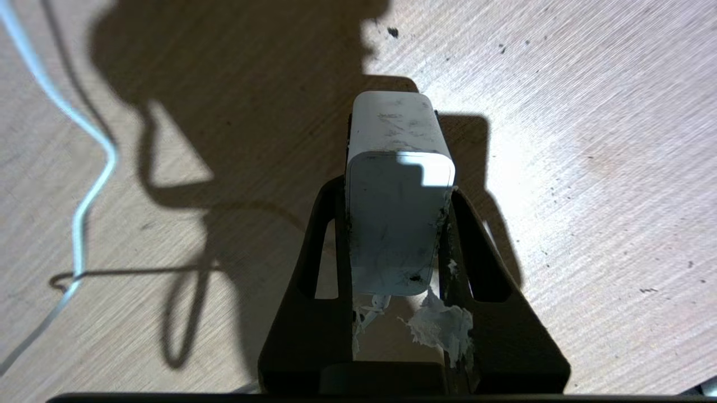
Prompt: depth of point column 657, row 215
I need it in inches.
Response: 6.3 in

Prompt: Guess how far point column 676, row 154 is from the lens. I need it in inches.
Response: 6.0 in

Prompt: I'd like the distance from the camera to point column 685, row 387. I need it in inches.
Response: 7.2 in

Prompt: what depth is point column 101, row 323 at
I need it in inches.
Response: 8.0 in

Prompt: Tell me the distance from the viewpoint to point column 247, row 198. I need it in inches.
Response: 6.9 in

Prompt: Range to point column 156, row 37? I need it in inches.
Response: 6.2 in

Prompt: how far away is point column 285, row 173 from the camera in this shot
I need it in inches.
Response: 6.7 in

